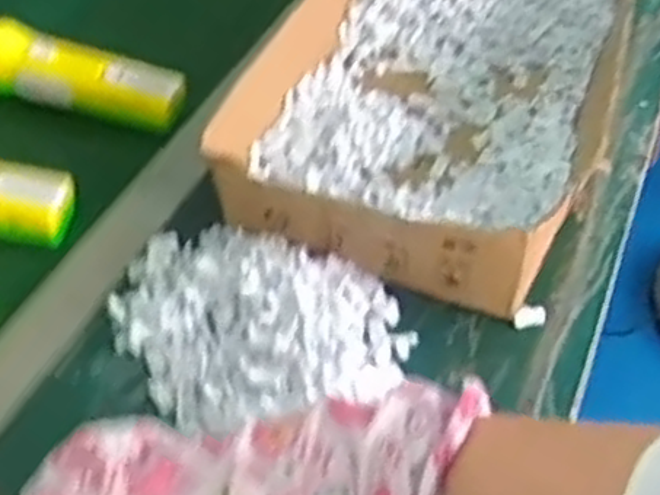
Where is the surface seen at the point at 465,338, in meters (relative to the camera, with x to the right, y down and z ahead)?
(0.085, 0.057, 0.627)

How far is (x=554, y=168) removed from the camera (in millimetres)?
691

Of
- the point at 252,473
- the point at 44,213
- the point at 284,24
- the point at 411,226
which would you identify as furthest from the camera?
the point at 284,24

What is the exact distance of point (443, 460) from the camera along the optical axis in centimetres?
39.8

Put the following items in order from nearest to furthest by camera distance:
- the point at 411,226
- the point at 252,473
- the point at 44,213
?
the point at 252,473 < the point at 411,226 < the point at 44,213

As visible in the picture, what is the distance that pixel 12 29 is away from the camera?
2.561 ft

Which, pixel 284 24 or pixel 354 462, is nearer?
pixel 354 462

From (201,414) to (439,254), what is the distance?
17.2cm

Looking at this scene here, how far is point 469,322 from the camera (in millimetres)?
639

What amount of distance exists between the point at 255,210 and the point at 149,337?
0.345ft

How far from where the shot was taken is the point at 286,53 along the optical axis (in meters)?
0.76

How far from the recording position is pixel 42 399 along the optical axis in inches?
24.20

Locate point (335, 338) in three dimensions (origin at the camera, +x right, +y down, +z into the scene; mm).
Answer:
(4, 54, 598)

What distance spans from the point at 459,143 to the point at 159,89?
233mm

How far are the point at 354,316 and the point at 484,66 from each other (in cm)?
29.3

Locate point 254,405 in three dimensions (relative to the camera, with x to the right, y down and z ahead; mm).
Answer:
(-43, 89, 573)

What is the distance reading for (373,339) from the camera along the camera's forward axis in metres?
0.62

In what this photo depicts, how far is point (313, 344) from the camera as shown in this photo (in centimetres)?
59.4

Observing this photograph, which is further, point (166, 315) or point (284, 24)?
point (284, 24)

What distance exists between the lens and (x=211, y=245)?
661 millimetres

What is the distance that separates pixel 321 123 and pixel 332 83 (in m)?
0.06

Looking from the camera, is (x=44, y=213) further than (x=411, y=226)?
Yes

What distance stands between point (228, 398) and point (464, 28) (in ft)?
1.37
